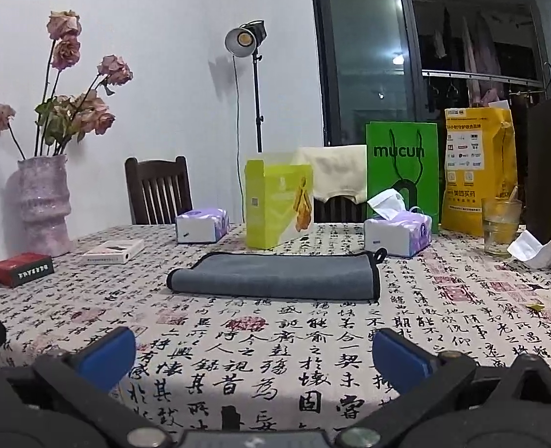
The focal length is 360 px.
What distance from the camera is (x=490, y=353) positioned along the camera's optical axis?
0.288 metres

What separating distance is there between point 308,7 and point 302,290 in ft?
7.349

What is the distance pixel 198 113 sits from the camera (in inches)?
71.69

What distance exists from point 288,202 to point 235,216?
1404 millimetres

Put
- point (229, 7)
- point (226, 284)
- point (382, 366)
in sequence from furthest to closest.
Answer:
point (229, 7)
point (226, 284)
point (382, 366)

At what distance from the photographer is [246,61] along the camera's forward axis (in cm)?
204.3

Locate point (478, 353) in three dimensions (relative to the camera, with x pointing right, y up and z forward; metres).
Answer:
(0.195, -0.119, 0.293)

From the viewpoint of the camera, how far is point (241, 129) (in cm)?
212.4

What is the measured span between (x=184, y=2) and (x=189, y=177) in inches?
37.23

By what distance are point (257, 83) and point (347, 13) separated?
86.1 cm

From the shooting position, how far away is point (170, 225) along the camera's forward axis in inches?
42.92

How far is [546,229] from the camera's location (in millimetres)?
625

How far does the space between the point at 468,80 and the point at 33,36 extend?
3354 millimetres

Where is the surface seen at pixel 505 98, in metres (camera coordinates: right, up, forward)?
(2.096, 1.160, 2.690)

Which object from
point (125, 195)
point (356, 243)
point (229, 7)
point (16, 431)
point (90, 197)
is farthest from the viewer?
point (229, 7)

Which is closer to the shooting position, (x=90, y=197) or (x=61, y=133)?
(x=61, y=133)

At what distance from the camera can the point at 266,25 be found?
7.053ft

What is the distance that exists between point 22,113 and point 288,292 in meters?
0.803

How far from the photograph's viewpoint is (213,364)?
1.020 feet

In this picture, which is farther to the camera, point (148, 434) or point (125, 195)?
point (125, 195)

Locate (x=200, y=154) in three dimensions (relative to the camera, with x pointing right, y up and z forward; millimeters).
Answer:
(-386, 362, 1850)

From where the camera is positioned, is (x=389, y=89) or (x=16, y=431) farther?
(x=389, y=89)

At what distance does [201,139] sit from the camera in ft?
6.095
